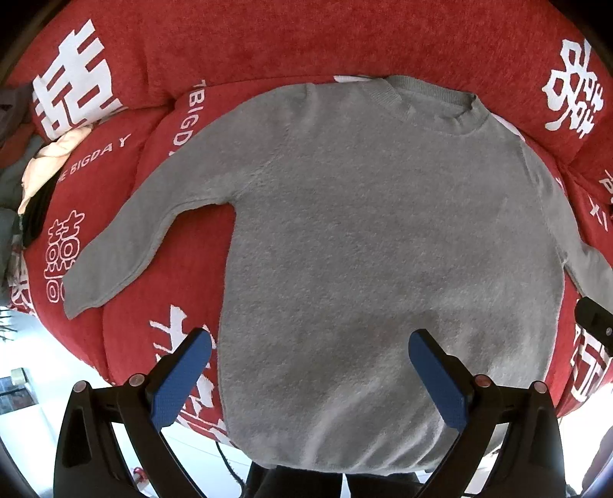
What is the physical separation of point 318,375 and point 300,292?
2.87 inches

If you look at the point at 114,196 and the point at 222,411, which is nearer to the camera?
the point at 222,411

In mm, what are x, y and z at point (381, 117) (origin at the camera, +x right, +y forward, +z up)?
(83, 223, 162)

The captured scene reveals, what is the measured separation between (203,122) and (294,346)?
0.303 meters

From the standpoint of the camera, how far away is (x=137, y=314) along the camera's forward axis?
0.227 m

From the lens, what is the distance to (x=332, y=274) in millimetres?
196

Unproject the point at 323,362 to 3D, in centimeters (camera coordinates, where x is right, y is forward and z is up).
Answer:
(1.3, 18.4, -8.4)

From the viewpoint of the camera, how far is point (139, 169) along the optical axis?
0.927ft

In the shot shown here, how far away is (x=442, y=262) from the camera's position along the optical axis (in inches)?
7.38

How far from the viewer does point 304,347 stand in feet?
0.617

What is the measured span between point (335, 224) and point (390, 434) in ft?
0.655

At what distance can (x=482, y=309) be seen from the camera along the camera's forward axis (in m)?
0.174

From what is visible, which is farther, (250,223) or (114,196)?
(114,196)

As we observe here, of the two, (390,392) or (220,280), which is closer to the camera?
(390,392)

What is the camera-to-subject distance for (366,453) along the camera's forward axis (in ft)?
0.540

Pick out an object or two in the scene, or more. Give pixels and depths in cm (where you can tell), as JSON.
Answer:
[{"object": "small grey knit sweater", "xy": [376, 238], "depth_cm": 19.9}, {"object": "red sofa", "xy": [268, 46]}]

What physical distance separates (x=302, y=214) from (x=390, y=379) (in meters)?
0.162

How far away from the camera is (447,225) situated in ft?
0.643
